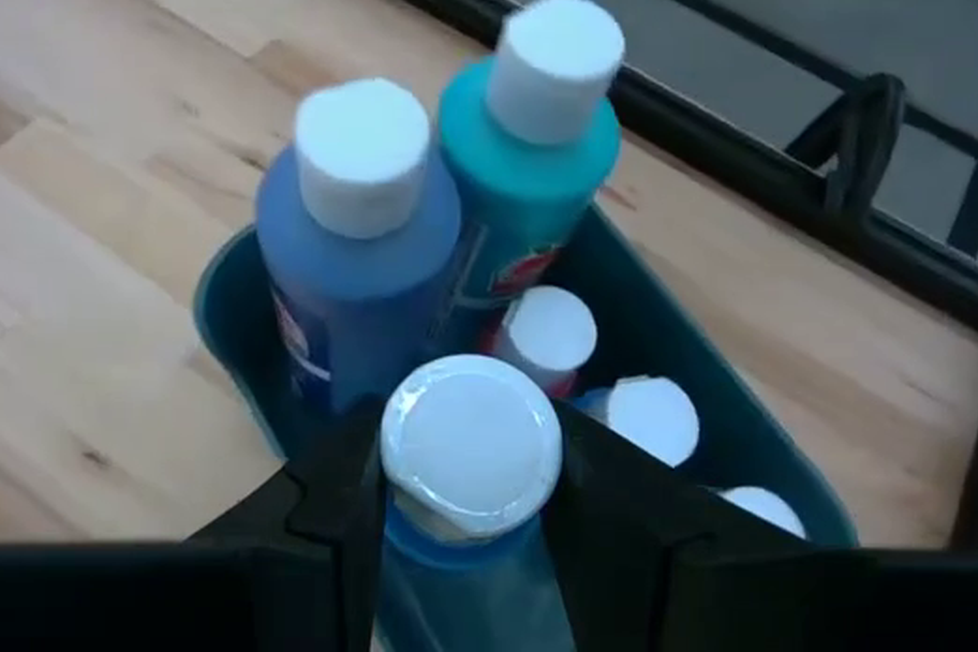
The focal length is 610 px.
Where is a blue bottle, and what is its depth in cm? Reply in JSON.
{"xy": [356, 203], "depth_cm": 12.4}
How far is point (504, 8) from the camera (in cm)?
35.0
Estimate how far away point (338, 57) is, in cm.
34.4
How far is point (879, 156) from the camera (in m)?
0.299
